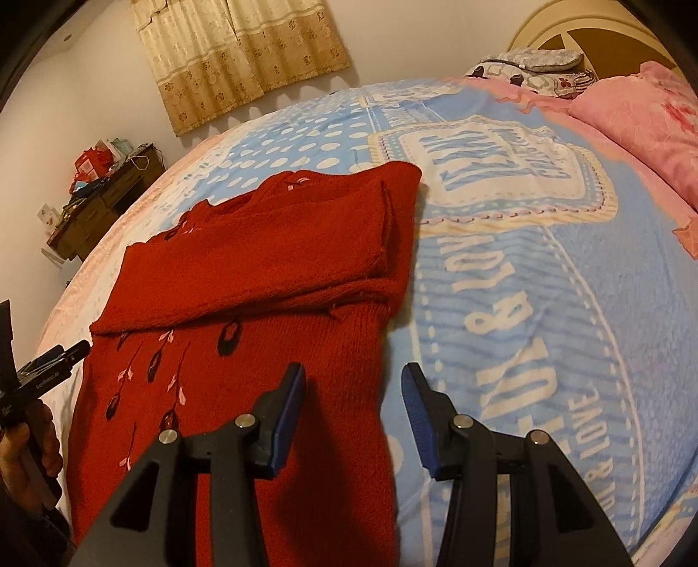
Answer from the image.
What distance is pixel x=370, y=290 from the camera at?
Roughly 14.5 cm from the viewpoint.
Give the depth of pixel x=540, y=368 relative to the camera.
Around 11.0 cm.
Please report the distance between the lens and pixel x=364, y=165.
Its depth is about 29.5 cm.
